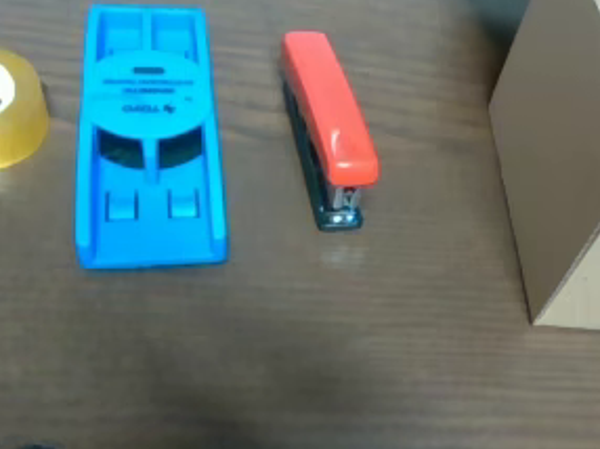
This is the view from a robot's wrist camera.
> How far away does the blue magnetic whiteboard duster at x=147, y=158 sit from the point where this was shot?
Around 0.261 meters.
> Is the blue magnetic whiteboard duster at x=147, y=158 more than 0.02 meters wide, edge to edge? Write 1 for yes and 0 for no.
1
